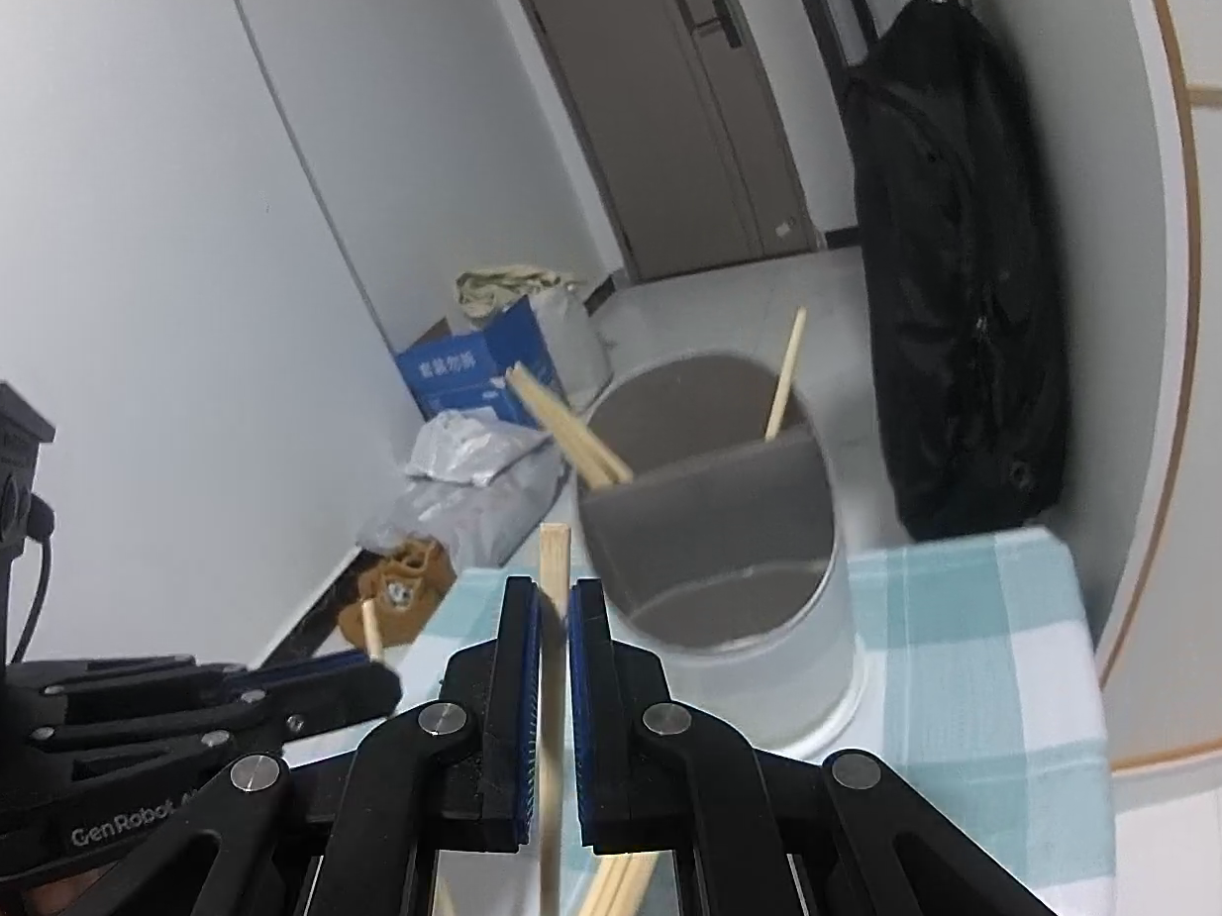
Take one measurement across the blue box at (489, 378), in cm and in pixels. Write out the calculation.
True size ≈ 35.2 cm
Edge pixels: (421, 409), (548, 353)
Size in pixels = √((548 − 421)² + (409 − 353)²) = 139 px
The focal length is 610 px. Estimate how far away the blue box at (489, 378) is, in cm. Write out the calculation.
Distance from the camera = focal length × true size ÷ size in pixels = 610 × 35.2 ÷ 139 = 154.5 cm
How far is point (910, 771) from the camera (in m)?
0.220
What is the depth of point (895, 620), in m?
0.301
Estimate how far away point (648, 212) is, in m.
2.475
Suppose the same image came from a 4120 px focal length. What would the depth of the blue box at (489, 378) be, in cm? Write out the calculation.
Distance from the camera = focal length × true size ÷ size in pixels = 4120 × 35.2 ÷ 139 = 1043.3 cm
